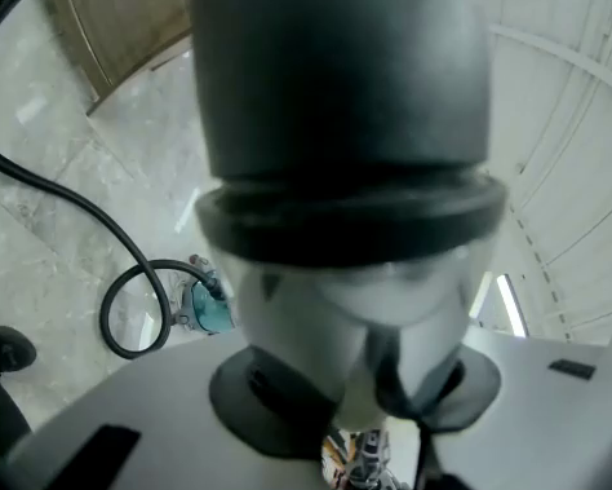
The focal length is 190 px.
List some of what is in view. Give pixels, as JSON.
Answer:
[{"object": "dark handle cuff", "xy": [332, 58]}]

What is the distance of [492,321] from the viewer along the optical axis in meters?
2.251

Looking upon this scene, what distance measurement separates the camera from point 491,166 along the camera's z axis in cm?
182.9

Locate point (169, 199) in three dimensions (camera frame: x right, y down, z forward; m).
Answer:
(-0.668, -0.197, 0.875)

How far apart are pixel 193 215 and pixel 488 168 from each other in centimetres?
344.3

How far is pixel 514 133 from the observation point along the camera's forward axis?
1.232 metres

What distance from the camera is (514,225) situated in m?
1.542

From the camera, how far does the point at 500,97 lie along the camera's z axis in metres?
1.230

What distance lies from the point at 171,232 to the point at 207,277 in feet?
1.093

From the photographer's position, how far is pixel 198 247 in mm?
1054

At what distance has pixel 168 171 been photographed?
2.799ft

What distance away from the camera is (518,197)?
4.748 feet

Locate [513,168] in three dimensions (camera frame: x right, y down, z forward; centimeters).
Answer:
(247.2, -86.8, 142.3)

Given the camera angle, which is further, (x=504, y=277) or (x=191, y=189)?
(x=504, y=277)

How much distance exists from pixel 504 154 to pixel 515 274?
5.303ft

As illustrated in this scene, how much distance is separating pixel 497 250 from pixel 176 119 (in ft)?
12.136

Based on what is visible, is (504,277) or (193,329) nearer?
(193,329)
